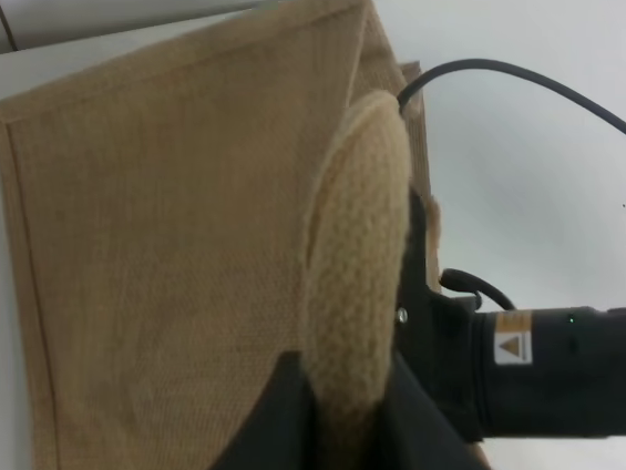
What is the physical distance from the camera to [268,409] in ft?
0.318

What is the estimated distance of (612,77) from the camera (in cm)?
47.7

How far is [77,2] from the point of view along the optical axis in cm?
45.1

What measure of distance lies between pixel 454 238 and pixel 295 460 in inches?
13.98

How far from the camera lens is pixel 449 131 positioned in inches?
17.27

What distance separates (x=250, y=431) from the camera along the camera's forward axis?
0.302 feet

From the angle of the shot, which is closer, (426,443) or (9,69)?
(426,443)

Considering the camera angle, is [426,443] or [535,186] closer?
[426,443]

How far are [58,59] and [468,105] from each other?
0.898 feet

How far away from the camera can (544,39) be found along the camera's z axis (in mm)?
470

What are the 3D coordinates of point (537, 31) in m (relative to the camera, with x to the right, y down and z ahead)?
(0.156, -0.141, 0.469)

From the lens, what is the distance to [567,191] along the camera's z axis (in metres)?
0.452

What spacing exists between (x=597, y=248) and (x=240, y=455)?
1.357ft

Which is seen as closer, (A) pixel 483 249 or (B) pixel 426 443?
(B) pixel 426 443

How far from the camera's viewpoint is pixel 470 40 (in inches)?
17.90

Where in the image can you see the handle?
(353, 299)

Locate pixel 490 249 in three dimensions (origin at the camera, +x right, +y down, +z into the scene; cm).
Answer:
(11.3, 1.0, 43.0)

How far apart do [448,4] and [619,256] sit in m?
0.205
